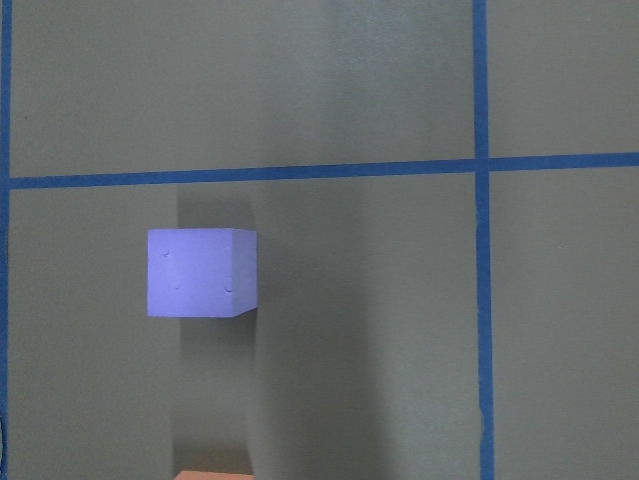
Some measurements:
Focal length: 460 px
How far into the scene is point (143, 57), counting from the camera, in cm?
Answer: 38.6 cm
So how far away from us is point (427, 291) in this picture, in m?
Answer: 0.349 m
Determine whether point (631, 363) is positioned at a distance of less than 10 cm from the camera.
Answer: Nope
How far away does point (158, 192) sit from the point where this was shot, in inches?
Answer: 15.0 in
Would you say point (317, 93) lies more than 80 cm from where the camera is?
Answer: Nope
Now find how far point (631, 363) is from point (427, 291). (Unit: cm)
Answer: 15.1 cm
